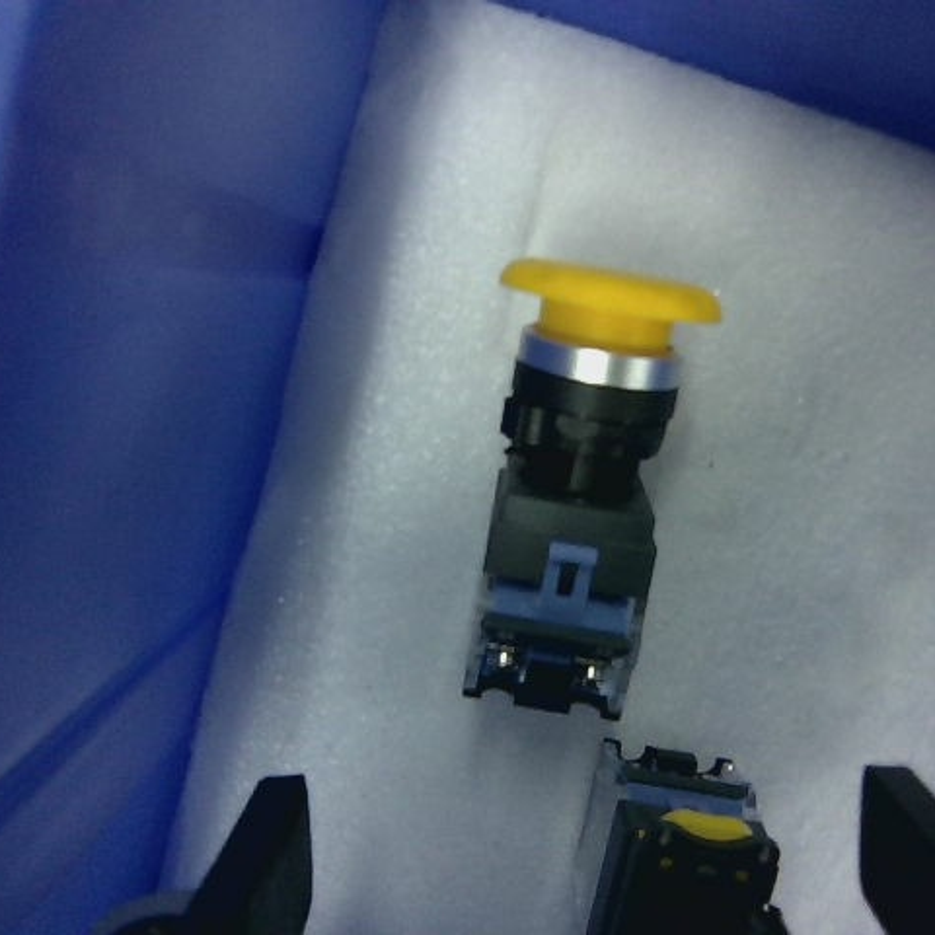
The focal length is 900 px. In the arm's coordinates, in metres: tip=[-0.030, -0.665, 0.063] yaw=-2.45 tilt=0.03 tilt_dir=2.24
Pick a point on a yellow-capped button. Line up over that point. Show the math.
Yellow-capped button: at (608, 310)
Going straight down, the gripper lands at: (566, 710)
Gap right in the picture ≈ 0.006 m
Gap up in the picture ≈ 0.084 m
Picture right, in the arm's axes = (cos(yaw), sin(yaw)) = (cos(-2.45), sin(-2.45)) = (-0.770, -0.638)
Picture up, in the arm's axes = (-sin(yaw), cos(yaw)) = (0.638, -0.770)
Move = gap right · picture right + gap up · picture up = 0.006 · (-0.770, -0.638) + 0.084 · (0.638, -0.770) = (0.049, -0.069) m
Target = tip + move = (-0.030, -0.665) + (0.049, -0.069) = (0.019, -0.734) m
Distance to move = √(0.049² + (-0.069)²) = 0.085 m
Lined up already (within 0.02 m)? 0.085 ≥ 0.02, so no
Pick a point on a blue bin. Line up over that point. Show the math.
Blue bin: at (110, 174)
Going straight down, the gripper lands at: (566, 710)
Gap right in the picture ≈ -0.053 m
Gap up in the picture ≈ 0.099 m
Picture right, in the arm's axes = (cos(yaw), sin(yaw)) = (cos(-2.45), sin(-2.45)) = (-0.770, -0.638)
Picture up, in the arm's axes = (-sin(yaw), cos(yaw)) = (0.638, -0.770)
Move = gap right · picture right + gap up · picture up = -0.053 · (-0.770, -0.638) + 0.099 · (0.638, -0.770) = (0.104, -0.042) m
Target = tip + move = (-0.030, -0.665) + (0.104, -0.042) = (0.074, -0.707) m
Distance to move = √(0.104² + (-0.042)²) = 0.112 m
Lined up already (within 0.02 m)? 0.112 ≥ 0.02, so no
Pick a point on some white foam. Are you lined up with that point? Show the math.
White foam: at (881, 478)
Going straight down, the gripper lands at: (566, 710)
Gap right in the picture ≈ 0.066 m
Gap up in the picture ≈ 0.050 m
Picture right, in the arm's axes = (cos(yaw), sin(yaw)) = (cos(-2.45), sin(-2.45)) = (-0.770, -0.638)
Picture up, in the arm's axes = (-sin(yaw), cos(yaw)) = (0.638, -0.770)
Move = gap right · picture right + gap up · picture up = 0.066 · (-0.770, -0.638) + 0.050 · (0.638, -0.770) = (-0.019, -0.081) m
Target = tip + move = (-0.030, -0.665) + (-0.019, -0.081) = (-0.049, -0.746) m
Distance to move = √((-0.019)² + (-0.081)²) = 0.083 m
Lined up (within 0.02 m)? 0.083 ≥ 0.02, so no
